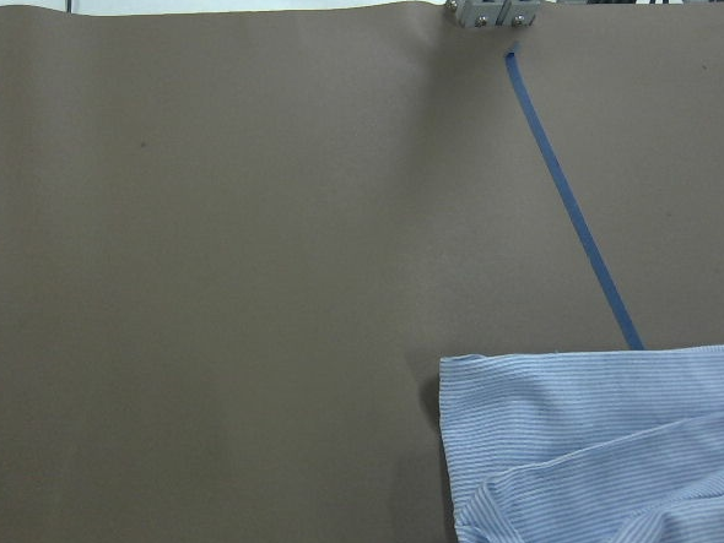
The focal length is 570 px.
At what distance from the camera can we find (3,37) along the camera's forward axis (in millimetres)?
378

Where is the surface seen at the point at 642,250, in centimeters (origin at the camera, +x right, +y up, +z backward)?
(19.2, 1.4, -39.2)

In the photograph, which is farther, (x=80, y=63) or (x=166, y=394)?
(x=80, y=63)

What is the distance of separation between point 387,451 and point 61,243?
216 millimetres

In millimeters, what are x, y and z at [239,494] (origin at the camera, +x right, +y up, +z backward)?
(-60, -110, -279)

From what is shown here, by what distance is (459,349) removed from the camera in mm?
335

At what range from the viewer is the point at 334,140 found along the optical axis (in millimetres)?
389

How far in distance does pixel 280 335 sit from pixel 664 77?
1.282 feet

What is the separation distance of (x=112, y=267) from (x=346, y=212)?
0.142m

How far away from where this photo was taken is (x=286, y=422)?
29.9 cm

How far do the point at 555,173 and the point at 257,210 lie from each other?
0.213 meters

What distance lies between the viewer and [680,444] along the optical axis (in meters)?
0.325

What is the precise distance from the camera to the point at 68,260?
31.9cm

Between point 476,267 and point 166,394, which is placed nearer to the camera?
point 166,394

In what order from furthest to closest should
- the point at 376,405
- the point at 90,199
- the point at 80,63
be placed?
the point at 80,63 → the point at 90,199 → the point at 376,405

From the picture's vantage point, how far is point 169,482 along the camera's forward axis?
27.6 cm

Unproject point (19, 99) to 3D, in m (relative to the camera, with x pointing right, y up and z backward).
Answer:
(-0.218, 0.109, -0.360)

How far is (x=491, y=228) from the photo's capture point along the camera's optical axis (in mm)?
378

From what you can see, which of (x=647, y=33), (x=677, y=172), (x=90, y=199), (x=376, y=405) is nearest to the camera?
(x=376, y=405)

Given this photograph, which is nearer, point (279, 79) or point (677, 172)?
point (279, 79)

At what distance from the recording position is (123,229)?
0.333 m

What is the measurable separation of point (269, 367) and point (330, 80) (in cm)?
21.7

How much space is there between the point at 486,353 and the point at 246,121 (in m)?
0.217
